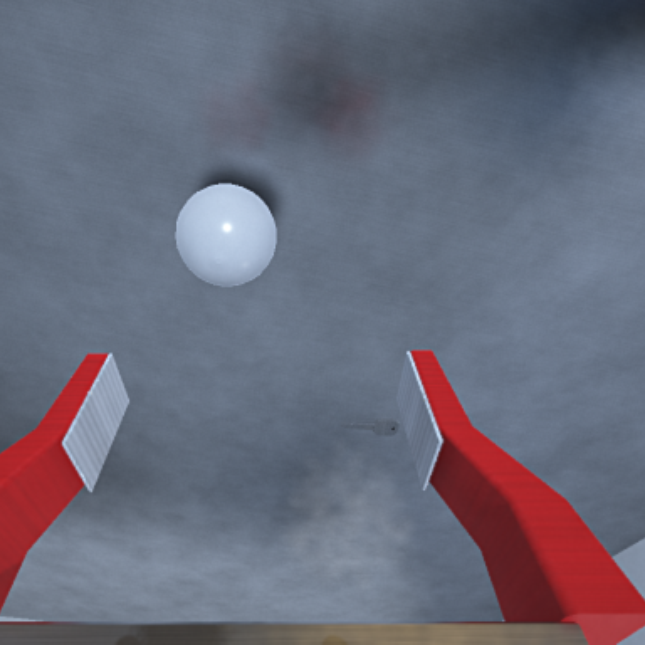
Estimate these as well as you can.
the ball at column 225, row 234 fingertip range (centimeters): 9.7
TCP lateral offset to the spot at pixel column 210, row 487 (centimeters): left: 7.7
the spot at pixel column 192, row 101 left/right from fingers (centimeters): left: 4.2
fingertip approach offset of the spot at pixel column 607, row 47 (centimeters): 14.0
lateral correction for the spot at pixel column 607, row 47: right
